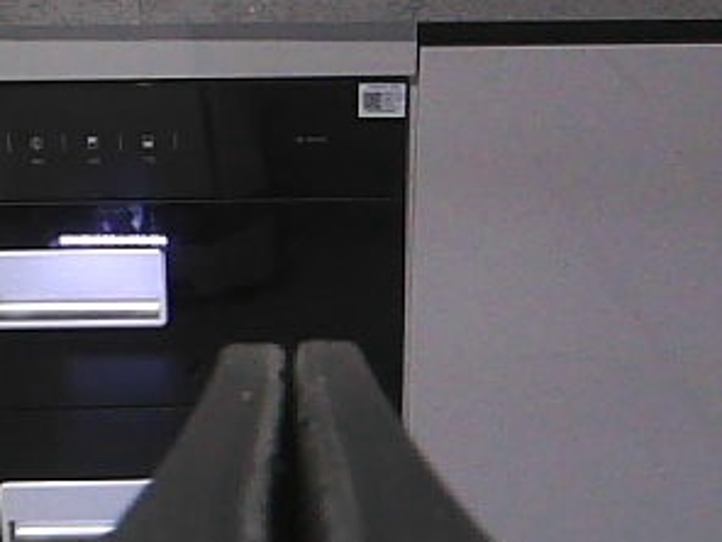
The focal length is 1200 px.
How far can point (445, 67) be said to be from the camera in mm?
993

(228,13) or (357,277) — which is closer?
(228,13)

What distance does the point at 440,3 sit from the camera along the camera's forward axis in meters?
0.96

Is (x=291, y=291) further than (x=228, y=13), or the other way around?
(x=291, y=291)

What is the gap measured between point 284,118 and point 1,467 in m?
0.43

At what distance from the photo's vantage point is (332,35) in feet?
3.23

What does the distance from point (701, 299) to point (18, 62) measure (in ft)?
2.06

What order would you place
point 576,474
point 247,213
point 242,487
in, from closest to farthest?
point 242,487 < point 247,213 < point 576,474

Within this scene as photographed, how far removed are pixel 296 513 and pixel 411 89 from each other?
92.3 centimetres

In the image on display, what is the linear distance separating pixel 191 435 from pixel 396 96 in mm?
930

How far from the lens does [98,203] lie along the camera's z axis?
3.406 feet

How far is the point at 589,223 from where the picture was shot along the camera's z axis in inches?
42.19

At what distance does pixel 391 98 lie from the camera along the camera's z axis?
1013 millimetres

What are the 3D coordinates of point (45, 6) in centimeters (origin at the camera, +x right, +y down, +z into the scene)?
(-25.5, -21.3, 95.2)

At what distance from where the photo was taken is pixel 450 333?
111.8 centimetres

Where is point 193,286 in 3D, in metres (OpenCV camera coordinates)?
(-0.149, 0.015, 1.080)

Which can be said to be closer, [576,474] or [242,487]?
[242,487]

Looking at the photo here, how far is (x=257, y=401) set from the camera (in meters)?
0.11

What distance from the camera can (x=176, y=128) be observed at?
1.01m

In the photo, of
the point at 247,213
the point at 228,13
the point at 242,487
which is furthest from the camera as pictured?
the point at 247,213

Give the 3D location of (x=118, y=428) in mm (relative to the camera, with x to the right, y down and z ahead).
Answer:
(-226, 146, 1141)

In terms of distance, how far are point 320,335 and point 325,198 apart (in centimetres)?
13.4

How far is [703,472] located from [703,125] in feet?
1.17
